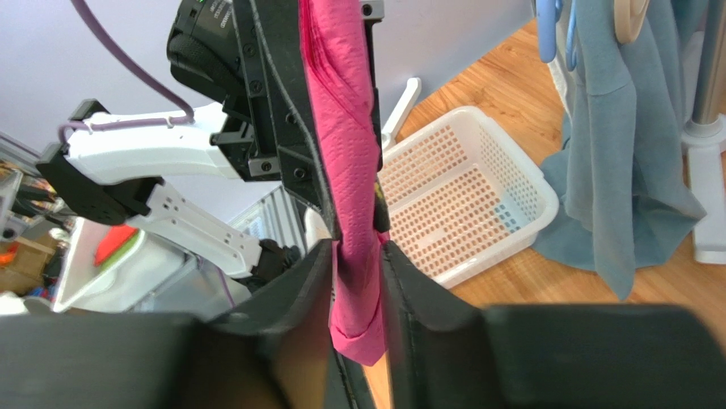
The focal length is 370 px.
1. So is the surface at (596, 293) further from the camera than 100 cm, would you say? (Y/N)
N
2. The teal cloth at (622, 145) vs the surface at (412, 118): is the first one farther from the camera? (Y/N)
N
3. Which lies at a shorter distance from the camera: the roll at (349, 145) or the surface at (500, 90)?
roll at (349, 145)
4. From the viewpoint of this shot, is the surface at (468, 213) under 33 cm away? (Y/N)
N
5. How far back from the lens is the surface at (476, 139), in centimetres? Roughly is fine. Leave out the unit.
60
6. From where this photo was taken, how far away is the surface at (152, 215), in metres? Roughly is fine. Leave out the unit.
0.46
